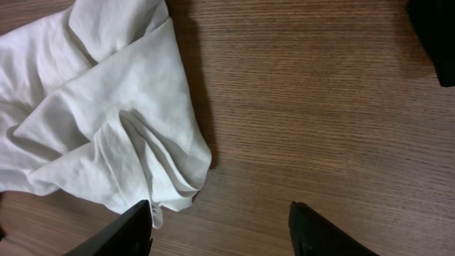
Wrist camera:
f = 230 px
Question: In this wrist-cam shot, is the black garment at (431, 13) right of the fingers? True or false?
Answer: True

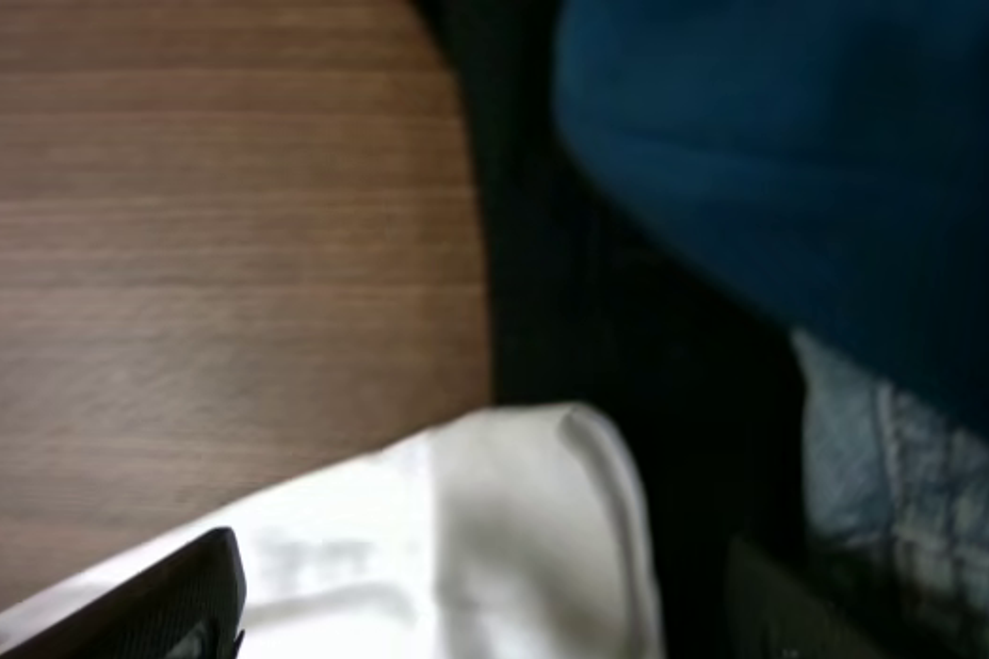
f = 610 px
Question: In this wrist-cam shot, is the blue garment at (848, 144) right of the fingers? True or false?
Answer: True

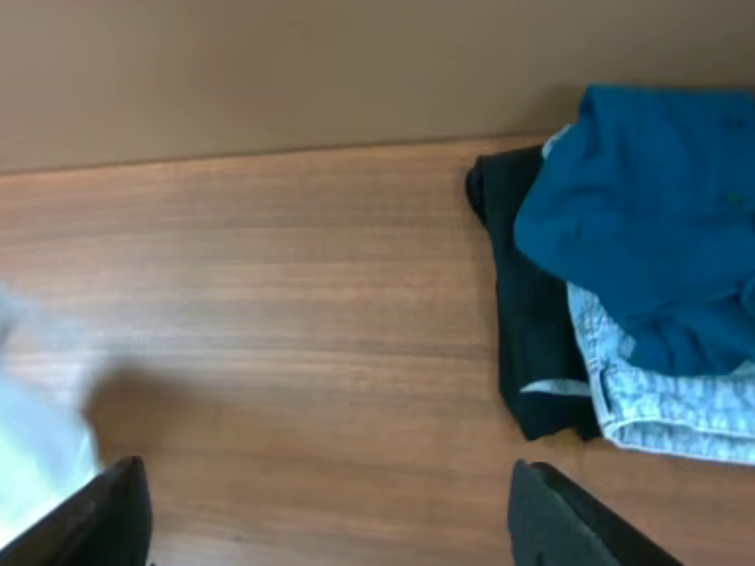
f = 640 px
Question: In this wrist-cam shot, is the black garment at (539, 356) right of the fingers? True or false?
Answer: True

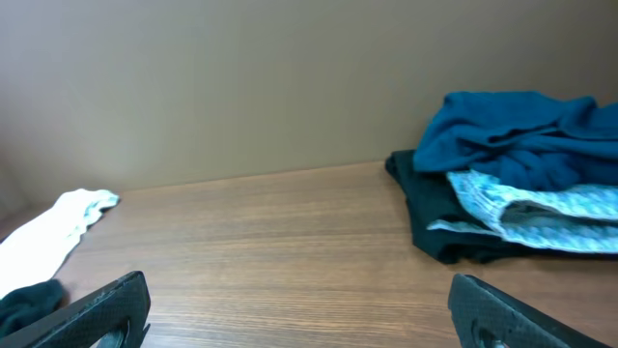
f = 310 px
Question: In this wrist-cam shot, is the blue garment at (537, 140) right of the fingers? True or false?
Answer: True

